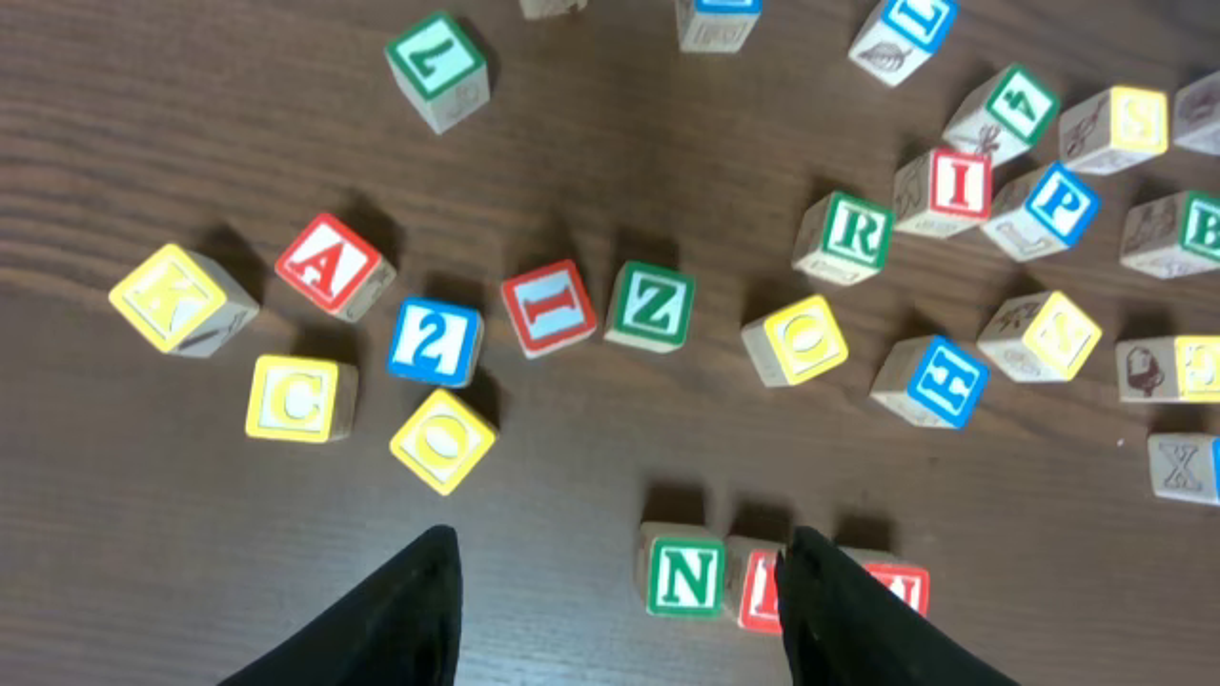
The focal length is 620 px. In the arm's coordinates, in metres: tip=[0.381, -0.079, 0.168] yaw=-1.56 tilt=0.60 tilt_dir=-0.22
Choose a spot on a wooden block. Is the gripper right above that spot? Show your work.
Wooden block: pixel (443, 441)
Where the gripper would land: (548, 470)
Error right in the image ≈ -0.041 m
Error up in the image ≈ 0.012 m
Image right, in the arm's axes = (cos(yaw), sin(yaw)) = (cos(-1.56), sin(-1.56)) = (0.011, -1.000)
Image up, in the arm's axes = (-sin(yaw), cos(yaw)) = (1.000, 0.011)
Move = error right × image right + error up × image up = -0.041 × (0.011, -1.000) + 0.012 × (1.000, 0.011) = (0.012, 0.041) m
Target = tip + move = (0.381, -0.079) + (0.012, 0.041) = (0.393, -0.038) m
Distance to move = √(0.012² + 0.041²) = 0.043 m
Lined up (within 0.02 m)? 0.043 ≥ 0.02, so no
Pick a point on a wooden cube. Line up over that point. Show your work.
Wooden cube: pixel (793, 340)
Where the gripper would land: (548, 470)
Error right in the image ≈ 0.099 m
Error up in the image ≈ 0.055 m
Image right, in the arm's axes = (cos(yaw), sin(yaw)) = (cos(-1.56), sin(-1.56)) = (0.011, -1.000)
Image up, in the arm's axes = (-sin(yaw), cos(yaw)) = (1.000, 0.011)
Move = error right × image right + error up × image up = 0.099 × (0.011, -1.000) + 0.055 × (1.000, 0.011) = (0.056, -0.098) m
Target = tip + move = (0.381, -0.079) + (0.056, -0.098) = (0.437, -0.177) m
Distance to move = √(0.056² + (-0.098)²) = 0.113 m
Lined up already (within 0.02 m)? 0.113 ≥ 0.02, so no
